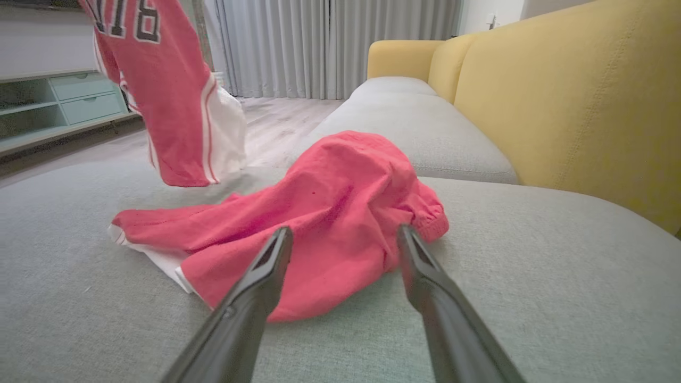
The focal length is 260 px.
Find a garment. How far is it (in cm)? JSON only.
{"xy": [147, 49], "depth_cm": 24.5}
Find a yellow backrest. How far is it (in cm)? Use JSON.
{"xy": [568, 81], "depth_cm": 49.0}
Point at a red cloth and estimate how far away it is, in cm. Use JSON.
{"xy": [351, 192], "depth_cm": 20.8}
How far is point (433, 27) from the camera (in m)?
3.014
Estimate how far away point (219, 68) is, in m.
3.432
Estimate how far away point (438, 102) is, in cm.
119.2
